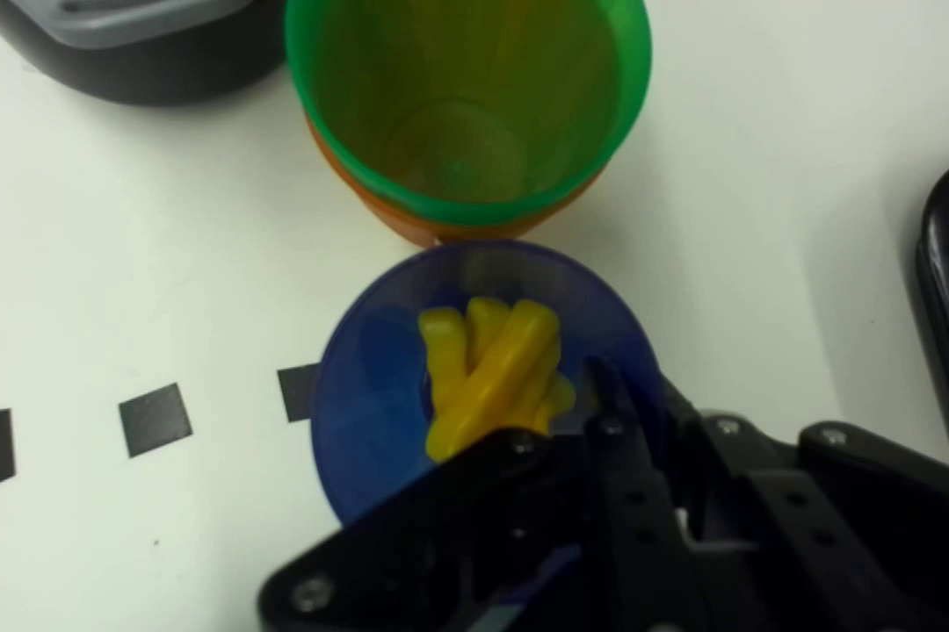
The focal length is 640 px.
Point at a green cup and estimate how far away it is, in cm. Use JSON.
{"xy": [464, 115], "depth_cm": 21.4}
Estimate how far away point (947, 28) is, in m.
0.256
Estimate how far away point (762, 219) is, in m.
0.235
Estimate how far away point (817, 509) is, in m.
0.094
